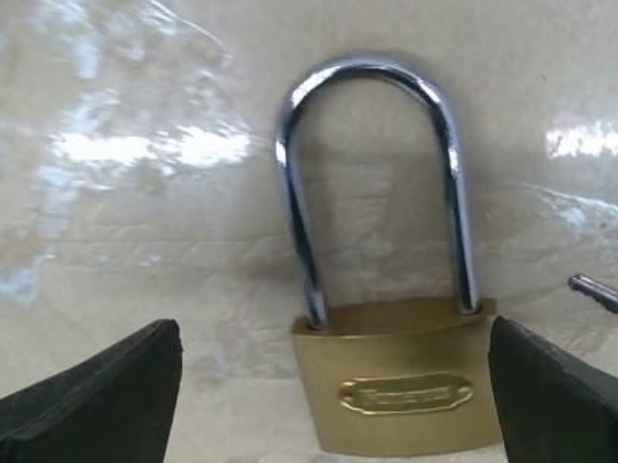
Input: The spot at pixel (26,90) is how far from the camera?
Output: about 15.9 centimeters
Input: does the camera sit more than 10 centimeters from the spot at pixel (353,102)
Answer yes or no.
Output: yes
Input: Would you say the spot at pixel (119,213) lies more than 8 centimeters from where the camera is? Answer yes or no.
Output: yes
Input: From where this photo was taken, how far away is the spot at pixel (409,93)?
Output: about 14.3 centimeters
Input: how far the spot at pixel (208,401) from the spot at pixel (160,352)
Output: about 7.1 centimeters
